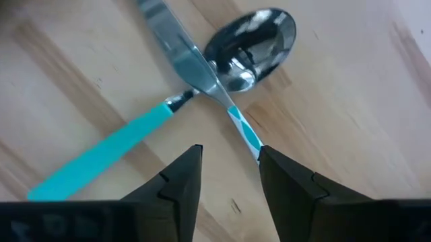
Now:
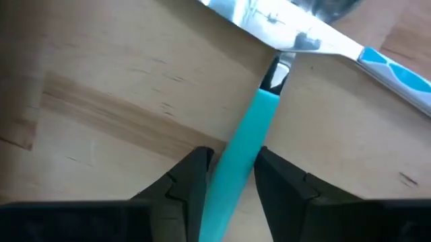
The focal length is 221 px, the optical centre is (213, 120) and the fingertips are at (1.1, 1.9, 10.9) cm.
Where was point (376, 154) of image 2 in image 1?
[222, 179]
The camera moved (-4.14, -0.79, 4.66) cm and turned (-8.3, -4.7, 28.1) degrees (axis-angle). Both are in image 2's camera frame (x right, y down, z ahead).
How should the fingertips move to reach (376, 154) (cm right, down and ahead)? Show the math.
In image 1: (222, 179)
Lens distortion: small
Corrected for the turn = (222, 179) rotated by (8.3, 4.7, -28.1) degrees = (258, 132)
Parallax in x = 258 − 376 = -118 px
Pixels from centre = 258 − 213 = 45 px
Depth = (focal length × move right − pixels from centre × move ahead) ÷ parallax = (221 × (-4.14) − 45 × 4.66) ÷ (-118) = (-914.94 − 209.7) ÷ (-118) = -1124.64 ÷ (-118) = 9.5 cm
Right of the camera = (x − centre x) × depth ÷ focal length = (376 − 213) × 9.5 ÷ 221 = 7.0 cm
Down from the camera = (y − centre y) × depth ÷ focal length = (154 − 120) × 9.5 ÷ 221 = 1.5 cm
From the fingertips = (right, down, depth) − fingertips = (7.0, 1.5, 9.5) − (1.1, 1.9, 10.9) = (5.9, -0.4, -1.4) cm
Is that point where the fingertips would close? no
